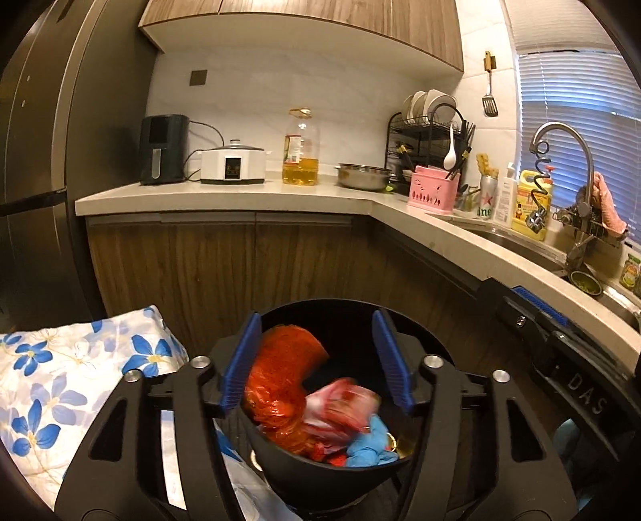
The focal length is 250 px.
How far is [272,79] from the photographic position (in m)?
0.972

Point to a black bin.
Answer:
(333,453)

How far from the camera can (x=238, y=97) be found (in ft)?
3.181

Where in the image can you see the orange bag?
(281, 385)

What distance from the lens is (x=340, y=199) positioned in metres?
0.690

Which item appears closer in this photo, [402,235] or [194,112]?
[402,235]

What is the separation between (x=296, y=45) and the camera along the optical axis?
876 millimetres

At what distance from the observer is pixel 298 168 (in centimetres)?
95.8

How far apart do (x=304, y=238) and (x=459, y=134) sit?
2.803 ft

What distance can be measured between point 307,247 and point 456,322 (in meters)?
0.477

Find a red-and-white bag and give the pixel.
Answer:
[341, 409]

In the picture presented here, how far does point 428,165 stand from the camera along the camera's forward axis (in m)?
0.929

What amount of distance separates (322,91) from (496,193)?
0.950m

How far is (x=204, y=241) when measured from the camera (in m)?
0.655

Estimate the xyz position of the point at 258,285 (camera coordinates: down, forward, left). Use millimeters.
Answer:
(93, 744, 185)

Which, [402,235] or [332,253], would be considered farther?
[332,253]

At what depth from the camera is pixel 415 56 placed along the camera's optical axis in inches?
31.79

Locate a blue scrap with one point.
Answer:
(369, 445)

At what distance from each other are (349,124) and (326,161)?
0.248m

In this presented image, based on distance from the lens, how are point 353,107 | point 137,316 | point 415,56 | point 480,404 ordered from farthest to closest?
point 353,107 → point 415,56 → point 137,316 → point 480,404

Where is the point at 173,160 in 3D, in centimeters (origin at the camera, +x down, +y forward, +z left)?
(-38.5, 82.0, 59.0)
